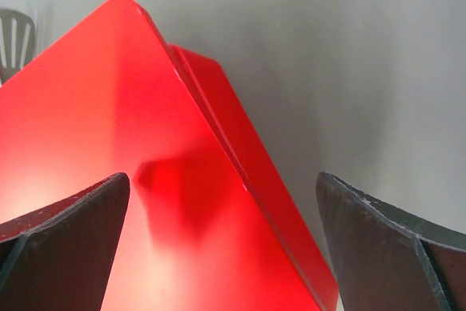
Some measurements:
Looking at the image, does the metal spatula sit to the right of the end effector?
A) No B) Yes
Answer: A
What's the forward offset of the metal spatula from the fingertips along the tool axis?
A) 3.5 inches B) 16.3 inches C) 7.6 inches
Answer: C
